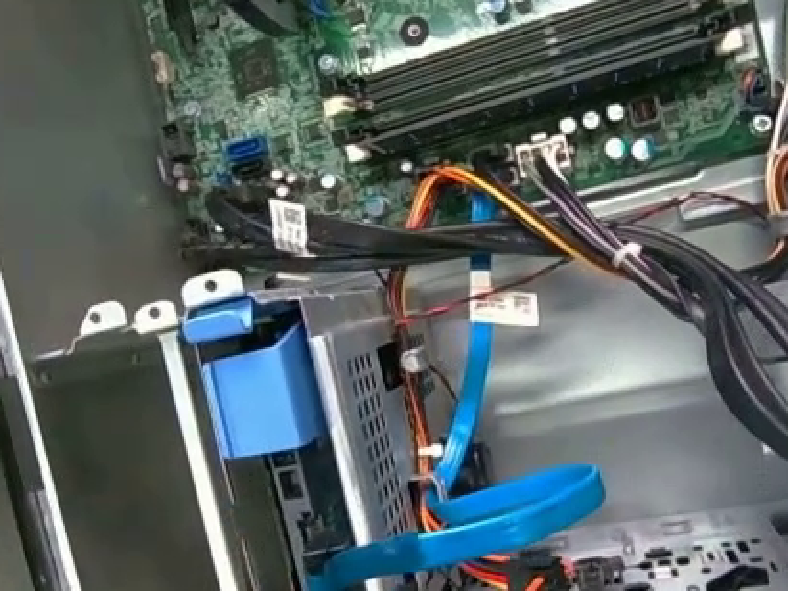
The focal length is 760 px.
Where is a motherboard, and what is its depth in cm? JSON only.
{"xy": [357, 35], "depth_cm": 32.0}
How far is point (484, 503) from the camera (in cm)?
22.8
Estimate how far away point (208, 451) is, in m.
0.205
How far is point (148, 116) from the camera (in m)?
0.335
